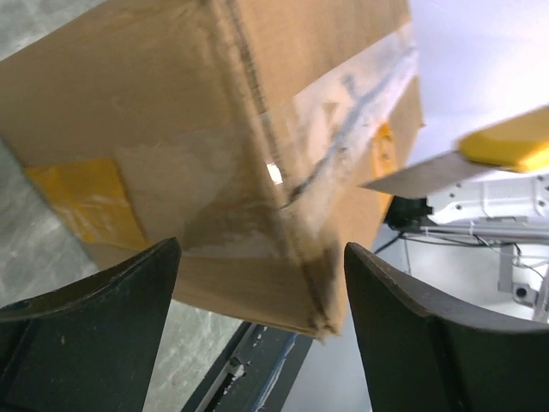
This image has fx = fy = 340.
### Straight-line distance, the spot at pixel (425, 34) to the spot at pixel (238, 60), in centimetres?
74.5 cm

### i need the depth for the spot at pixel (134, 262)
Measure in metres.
0.112 m

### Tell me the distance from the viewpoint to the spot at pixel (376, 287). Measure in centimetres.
10.2 cm

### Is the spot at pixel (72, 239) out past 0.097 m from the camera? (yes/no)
yes

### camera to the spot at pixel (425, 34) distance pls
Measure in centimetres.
68.9 cm

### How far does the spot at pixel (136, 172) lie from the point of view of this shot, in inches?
5.8 in

